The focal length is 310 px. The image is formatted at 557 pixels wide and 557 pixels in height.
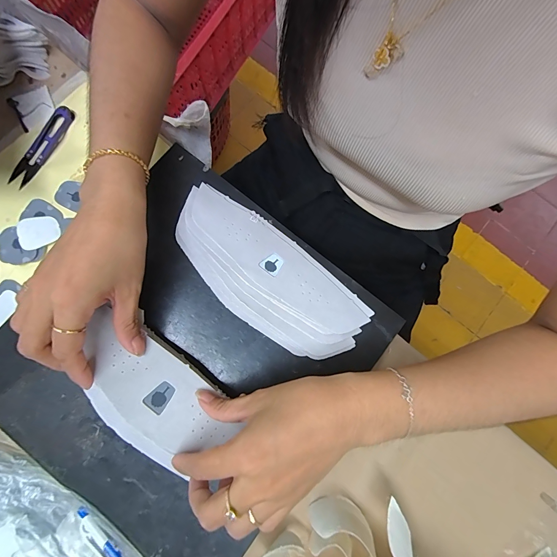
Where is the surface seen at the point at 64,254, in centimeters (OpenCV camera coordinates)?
(-15.0, -1.7, 21.7)

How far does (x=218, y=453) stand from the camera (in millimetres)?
202

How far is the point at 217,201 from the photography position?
11.56 inches

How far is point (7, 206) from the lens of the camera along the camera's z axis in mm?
325

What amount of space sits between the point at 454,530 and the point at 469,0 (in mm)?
413

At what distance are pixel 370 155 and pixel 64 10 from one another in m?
0.926

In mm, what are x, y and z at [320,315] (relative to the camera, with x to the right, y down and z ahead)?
(38, 33, 272)

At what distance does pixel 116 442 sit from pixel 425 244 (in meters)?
0.403

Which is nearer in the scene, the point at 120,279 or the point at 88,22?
the point at 120,279

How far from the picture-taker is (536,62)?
15.6 cm

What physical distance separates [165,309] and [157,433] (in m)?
0.108

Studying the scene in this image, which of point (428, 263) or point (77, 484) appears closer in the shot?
point (77, 484)

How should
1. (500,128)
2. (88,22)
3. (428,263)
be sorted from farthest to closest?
(88,22) → (428,263) → (500,128)

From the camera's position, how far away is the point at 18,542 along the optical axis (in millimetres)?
259

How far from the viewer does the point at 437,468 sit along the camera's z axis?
0.995 ft

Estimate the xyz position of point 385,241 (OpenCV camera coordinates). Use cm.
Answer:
(13.6, -4.7, 39.2)

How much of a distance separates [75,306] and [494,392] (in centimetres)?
29.8

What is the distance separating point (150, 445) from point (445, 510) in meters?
0.285

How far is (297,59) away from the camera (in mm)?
216

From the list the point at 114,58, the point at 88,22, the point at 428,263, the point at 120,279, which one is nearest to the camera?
the point at 120,279

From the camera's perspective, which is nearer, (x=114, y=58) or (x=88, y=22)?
(x=114, y=58)

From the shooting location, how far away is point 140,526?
0.263 m

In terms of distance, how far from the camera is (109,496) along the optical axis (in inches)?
10.45
